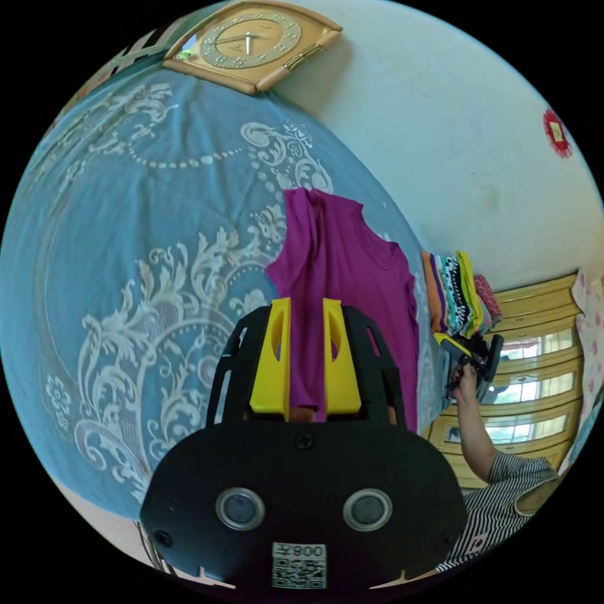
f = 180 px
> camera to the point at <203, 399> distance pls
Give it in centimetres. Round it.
19 centimetres.
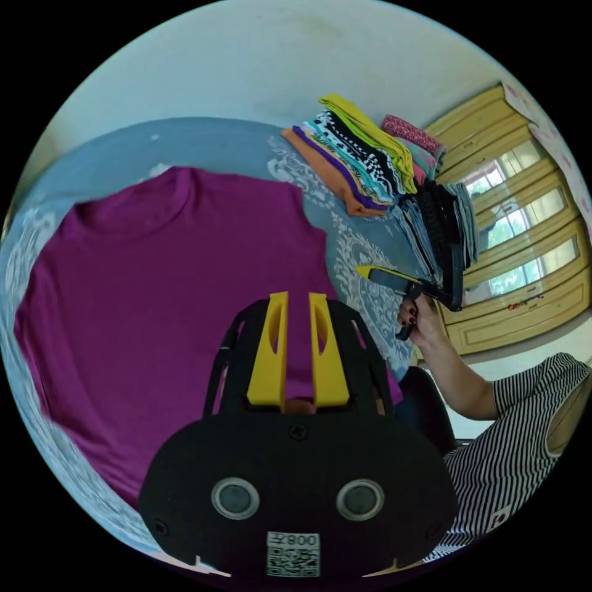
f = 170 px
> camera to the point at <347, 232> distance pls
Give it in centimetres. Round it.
60 centimetres.
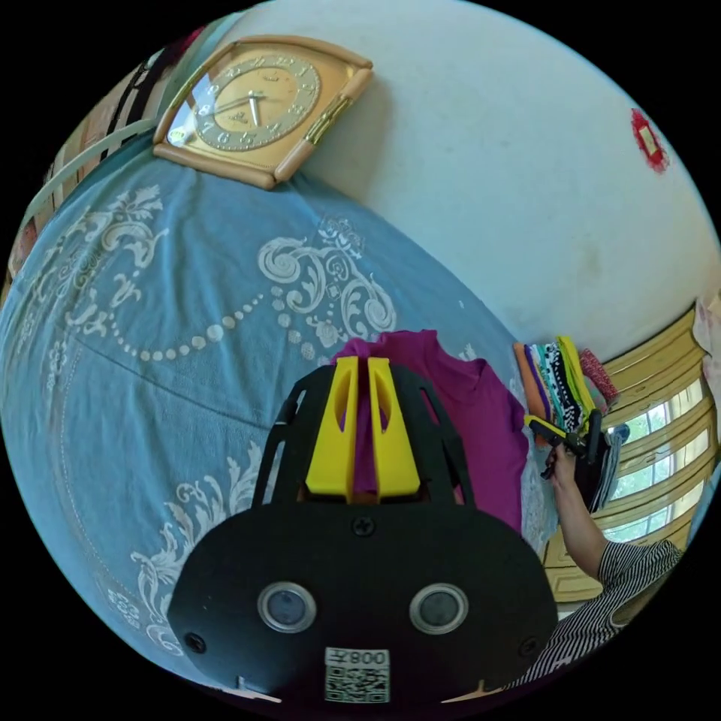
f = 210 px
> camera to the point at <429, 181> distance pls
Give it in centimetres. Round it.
47 centimetres.
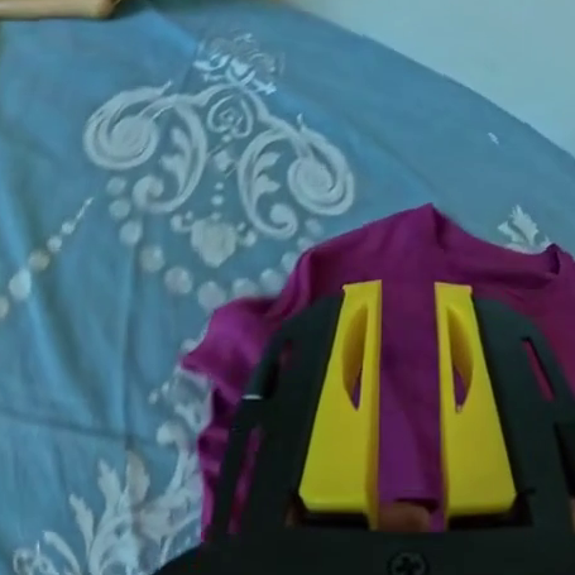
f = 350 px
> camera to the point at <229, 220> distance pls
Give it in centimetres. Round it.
33 centimetres.
